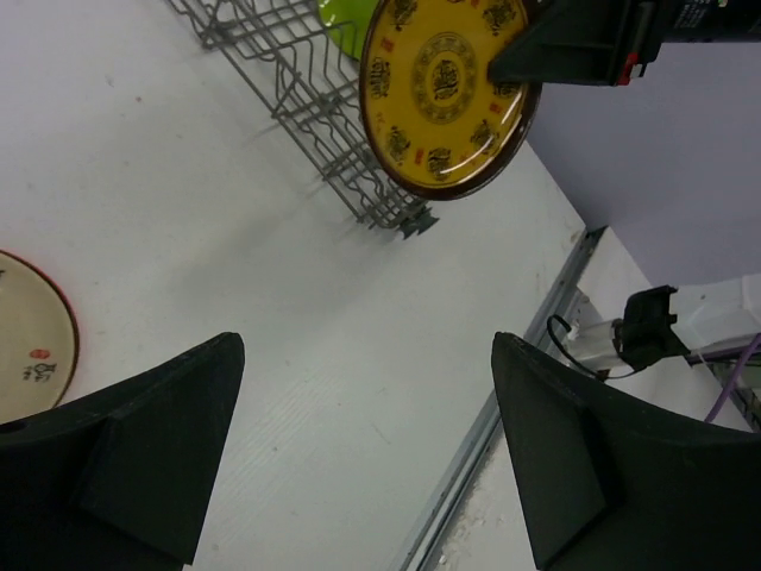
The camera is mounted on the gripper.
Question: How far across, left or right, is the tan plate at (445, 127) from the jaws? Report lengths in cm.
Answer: 4.7 to the right

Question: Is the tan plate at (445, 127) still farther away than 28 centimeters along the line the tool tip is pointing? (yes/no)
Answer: no

